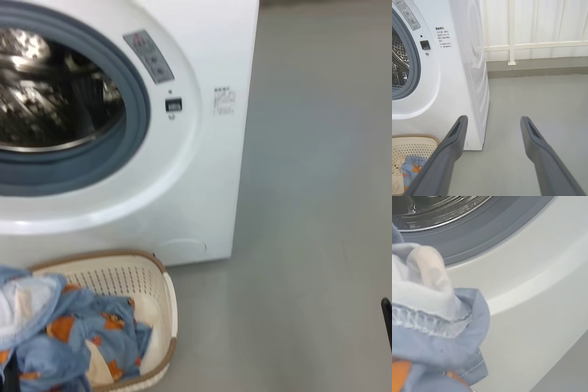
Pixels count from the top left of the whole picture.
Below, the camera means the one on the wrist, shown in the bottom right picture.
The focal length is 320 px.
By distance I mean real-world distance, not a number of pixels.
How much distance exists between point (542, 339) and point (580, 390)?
41.7 cm

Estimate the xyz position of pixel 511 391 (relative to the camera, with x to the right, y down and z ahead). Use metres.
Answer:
(0.033, 0.155, 0.527)

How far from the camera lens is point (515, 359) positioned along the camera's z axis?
476 millimetres

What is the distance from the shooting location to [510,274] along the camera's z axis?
1.316ft

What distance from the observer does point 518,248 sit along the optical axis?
38.6cm

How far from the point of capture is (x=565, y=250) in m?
0.40

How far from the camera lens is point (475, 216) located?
14.40 inches

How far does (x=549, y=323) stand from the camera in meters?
0.44

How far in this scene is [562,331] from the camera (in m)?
0.46

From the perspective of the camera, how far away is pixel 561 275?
401 mm

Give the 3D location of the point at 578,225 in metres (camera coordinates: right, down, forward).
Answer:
(0.087, -0.071, 0.384)

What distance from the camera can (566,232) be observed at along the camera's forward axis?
1.267 feet

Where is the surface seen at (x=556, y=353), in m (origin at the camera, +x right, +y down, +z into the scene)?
(0.087, 0.084, 0.486)
